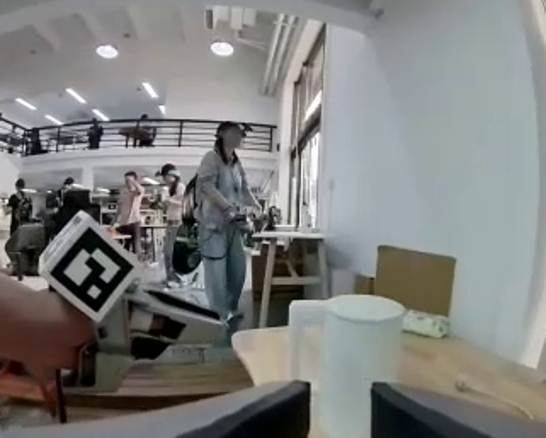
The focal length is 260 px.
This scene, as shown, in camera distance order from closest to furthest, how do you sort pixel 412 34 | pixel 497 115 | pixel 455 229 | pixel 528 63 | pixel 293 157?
pixel 528 63 → pixel 497 115 → pixel 455 229 → pixel 412 34 → pixel 293 157

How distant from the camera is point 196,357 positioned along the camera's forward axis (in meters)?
1.588

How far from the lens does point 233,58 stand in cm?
670.3

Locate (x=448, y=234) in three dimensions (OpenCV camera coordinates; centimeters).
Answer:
(73.7, 5.1, 92.6)

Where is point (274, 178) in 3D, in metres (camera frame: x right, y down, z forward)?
(0.030, -1.036, 6.619)

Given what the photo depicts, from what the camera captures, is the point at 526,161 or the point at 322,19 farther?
the point at 322,19

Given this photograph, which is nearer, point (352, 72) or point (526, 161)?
point (526, 161)

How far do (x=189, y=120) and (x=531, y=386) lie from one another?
7.621 metres

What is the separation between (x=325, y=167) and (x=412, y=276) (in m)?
1.840

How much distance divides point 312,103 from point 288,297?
3.954 m

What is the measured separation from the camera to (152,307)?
0.229 metres

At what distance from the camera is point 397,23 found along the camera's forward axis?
1.386 meters

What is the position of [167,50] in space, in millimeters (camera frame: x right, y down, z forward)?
(-3002, -4529, 6513)

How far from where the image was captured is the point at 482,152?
76.0 cm

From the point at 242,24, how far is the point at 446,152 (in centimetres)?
611.1

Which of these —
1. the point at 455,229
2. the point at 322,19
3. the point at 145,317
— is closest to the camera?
the point at 145,317

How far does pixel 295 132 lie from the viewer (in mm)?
6252

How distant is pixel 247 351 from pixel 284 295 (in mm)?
2140

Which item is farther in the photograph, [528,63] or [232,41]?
[232,41]

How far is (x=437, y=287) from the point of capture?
942mm

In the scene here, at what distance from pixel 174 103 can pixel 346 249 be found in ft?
21.621

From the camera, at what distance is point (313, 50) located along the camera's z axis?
17.000 ft

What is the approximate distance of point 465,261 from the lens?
81.3 centimetres
